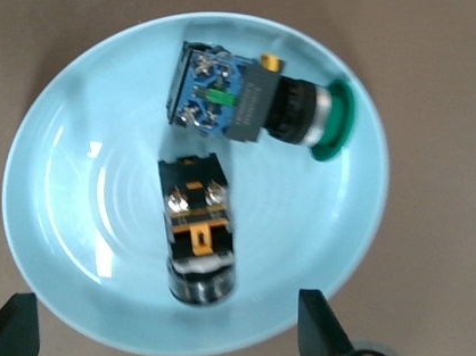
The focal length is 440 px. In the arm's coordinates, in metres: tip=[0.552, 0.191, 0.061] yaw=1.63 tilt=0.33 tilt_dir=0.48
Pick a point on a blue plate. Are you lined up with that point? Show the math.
Blue plate: pixel (82, 201)
Going straight down, the gripper lands at: (161, 228)
Offset right in the image ≈ -0.038 m
Offset up in the image ≈ 0.005 m
Image right, in the arm's axes = (cos(yaw), sin(yaw)) = (cos(1.63), sin(1.63)) = (-0.059, 0.998)
Image up, in the arm's axes = (-sin(yaw), cos(yaw)) = (-0.998, -0.059)
Move = offset right × image right + offset up × image up = -0.038 × (-0.059, 0.998) + 0.005 × (-0.998, -0.059) = (-0.003, -0.038) m
New position = tip + move = (0.552, 0.191) + (-0.003, -0.038) = (0.549, 0.153) m
Distance to move = √((-0.003)² + (-0.038)²) = 0.038 m
Lined up (within 0.02 m)? 0.038 ≥ 0.02, so no
